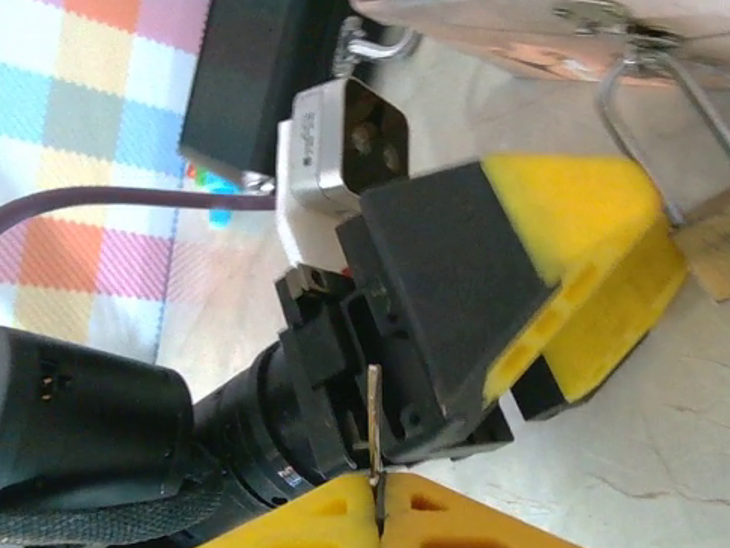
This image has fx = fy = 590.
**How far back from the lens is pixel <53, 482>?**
157 mm.

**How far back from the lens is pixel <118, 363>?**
184 mm.

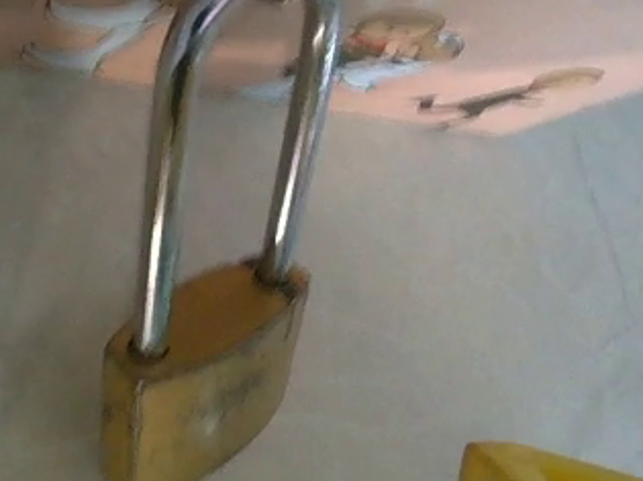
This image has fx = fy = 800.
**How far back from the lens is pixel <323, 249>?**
146 mm.

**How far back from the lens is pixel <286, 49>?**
117 mm.

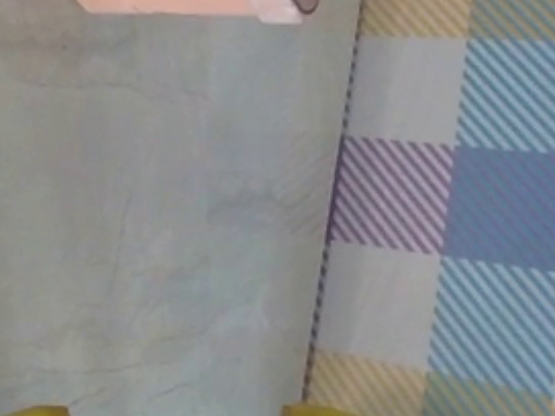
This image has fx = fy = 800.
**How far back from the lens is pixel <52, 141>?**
280 mm.

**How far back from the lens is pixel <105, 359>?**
334 mm.

